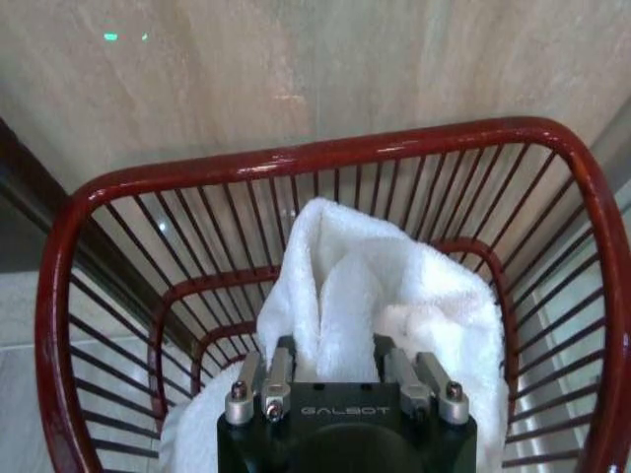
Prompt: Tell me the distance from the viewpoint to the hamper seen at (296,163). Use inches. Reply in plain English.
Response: The camera sees the hamper seen at (296,163) at a depth of 10.0 in.

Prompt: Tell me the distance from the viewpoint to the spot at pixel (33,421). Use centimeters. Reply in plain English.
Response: Looking through the camera, the spot at pixel (33,421) is about 57.0 cm away.

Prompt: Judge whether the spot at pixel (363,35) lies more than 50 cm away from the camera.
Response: no

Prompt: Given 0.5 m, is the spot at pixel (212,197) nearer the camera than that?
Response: yes

